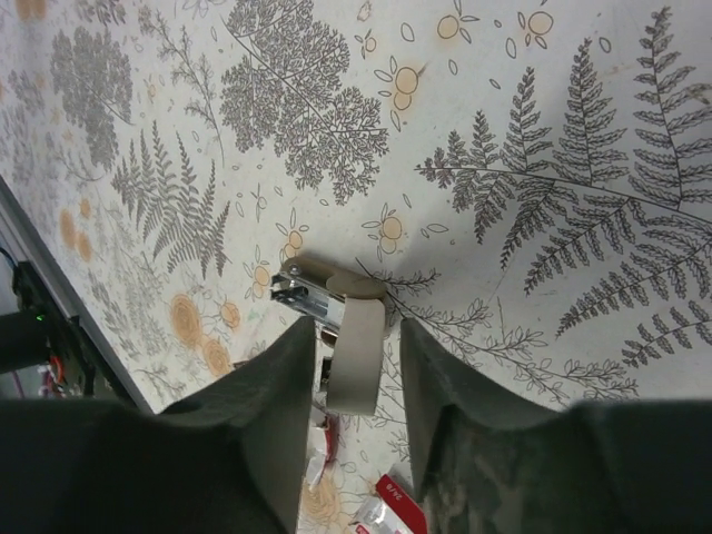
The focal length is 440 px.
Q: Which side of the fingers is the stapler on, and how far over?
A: 0.007 m left
